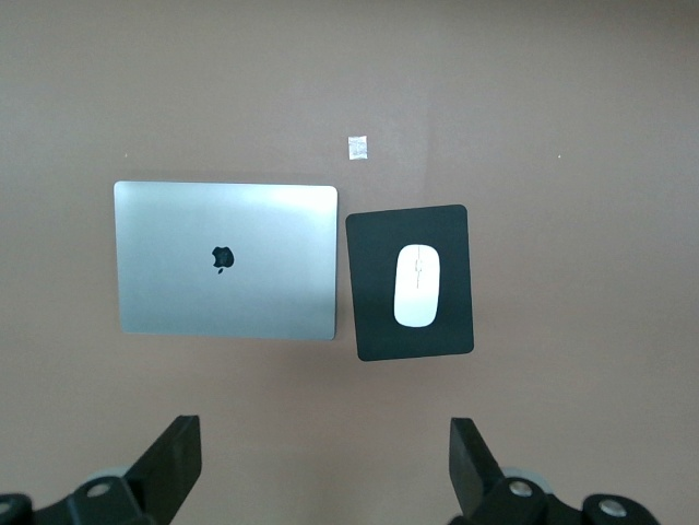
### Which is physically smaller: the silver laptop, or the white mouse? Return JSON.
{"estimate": "white mouse"}

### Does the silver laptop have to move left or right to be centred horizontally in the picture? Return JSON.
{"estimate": "right"}

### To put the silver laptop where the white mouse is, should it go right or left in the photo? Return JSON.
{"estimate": "right"}

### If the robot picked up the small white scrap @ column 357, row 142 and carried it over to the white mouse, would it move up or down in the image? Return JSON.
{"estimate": "down"}

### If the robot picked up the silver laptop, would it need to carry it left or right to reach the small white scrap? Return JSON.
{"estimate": "right"}

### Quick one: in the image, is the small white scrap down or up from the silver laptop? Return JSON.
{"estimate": "up"}

